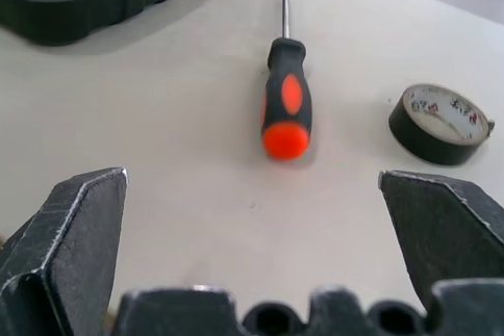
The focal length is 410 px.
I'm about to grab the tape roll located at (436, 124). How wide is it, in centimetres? 5 cm.
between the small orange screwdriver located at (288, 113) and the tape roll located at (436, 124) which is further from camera The tape roll.
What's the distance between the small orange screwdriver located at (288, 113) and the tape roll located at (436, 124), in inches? 4 in.
